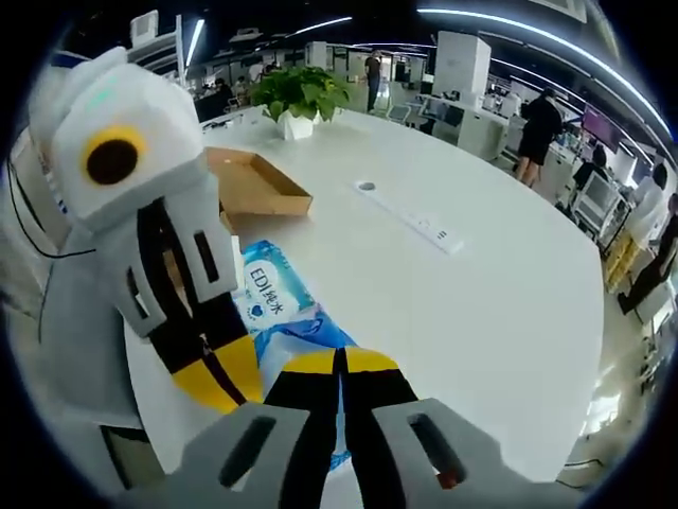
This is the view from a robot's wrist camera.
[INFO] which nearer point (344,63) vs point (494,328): point (494,328)
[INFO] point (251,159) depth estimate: 0.55 meters
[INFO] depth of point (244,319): 0.24 meters
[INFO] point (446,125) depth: 3.53 meters
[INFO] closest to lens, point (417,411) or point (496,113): point (417,411)
